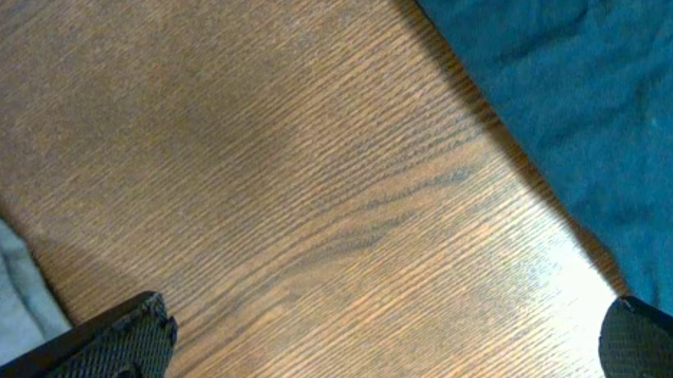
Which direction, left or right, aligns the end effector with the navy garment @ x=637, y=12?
Right
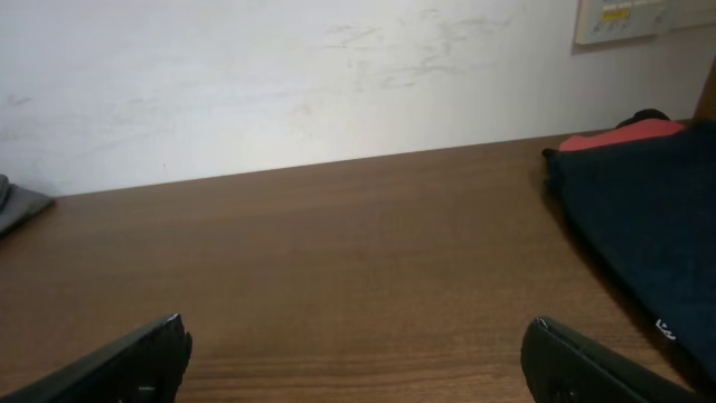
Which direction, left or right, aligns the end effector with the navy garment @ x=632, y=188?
Right
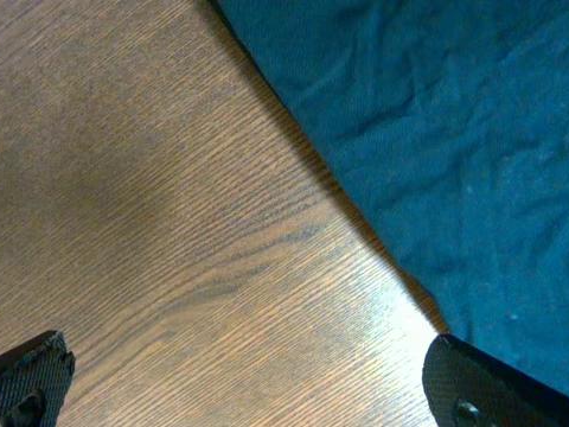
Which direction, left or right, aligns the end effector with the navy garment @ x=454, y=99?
Right
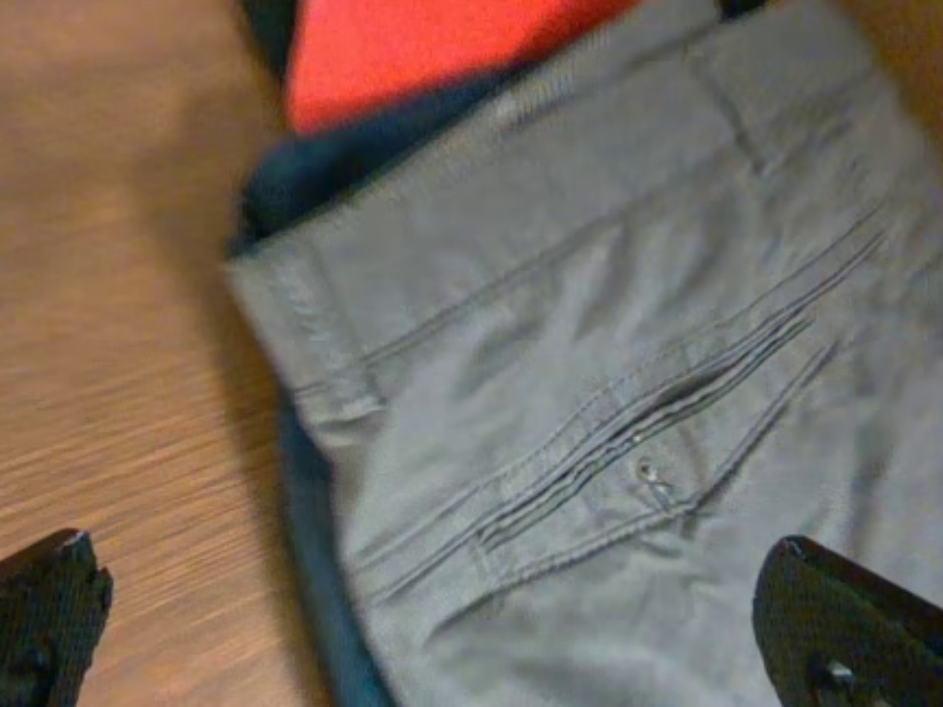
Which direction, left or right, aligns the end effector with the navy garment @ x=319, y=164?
Left
